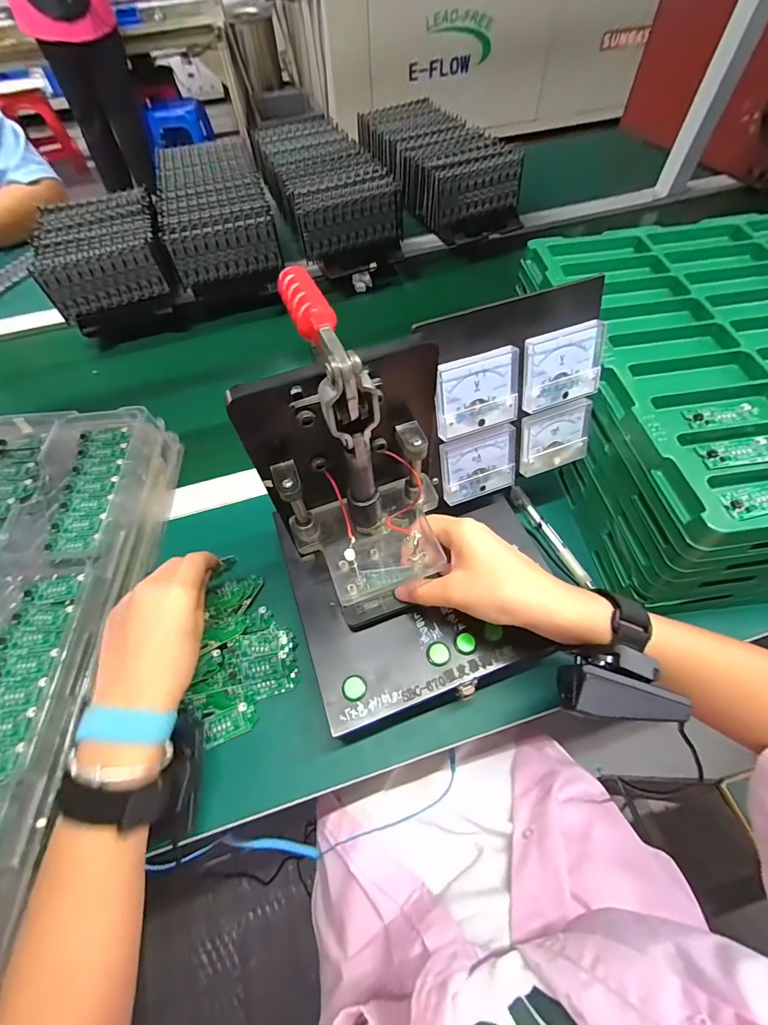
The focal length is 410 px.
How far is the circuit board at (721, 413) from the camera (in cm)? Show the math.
Edge pixels: (684, 420), (760, 409)
Physical span ≈ 6.3 cm
Span in pixels = √((760 − 684)² + (420 − 409)²) = 77 px
Distance = focal length × physical span ÷ span in pixels = 410 × 6.3 ÷ 77 = 33.5 cm
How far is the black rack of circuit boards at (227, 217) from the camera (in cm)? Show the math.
Edge pixels: (198, 144), (226, 290)
Physical span ≈ 26.1 cm
Span in pixels = √((226 − 198)² + (290 − 144)²) = 149 px
Distance = focal length × physical span ÷ span in pixels = 410 × 26.1 ÷ 149 = 71.8 cm
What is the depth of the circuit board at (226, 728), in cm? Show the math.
Edge pixels: (202, 735), (255, 711)
Physical span ≈ 4.9 cm
Span in pixels = √((255 − 202)² + (735 − 711)²) = 58 px
Distance = focal length × physical span ÷ span in pixels = 410 × 4.9 ÷ 58 = 34.6 cm
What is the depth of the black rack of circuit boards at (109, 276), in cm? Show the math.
Edge pixels: (32, 279), (167, 247)
Physical span ≈ 22.4 cm
Span in pixels = √((167 − 32)² + (279 − 247)²) = 139 px
Distance = focal length × physical span ÷ span in pixels = 410 × 22.4 ÷ 139 = 66.1 cm
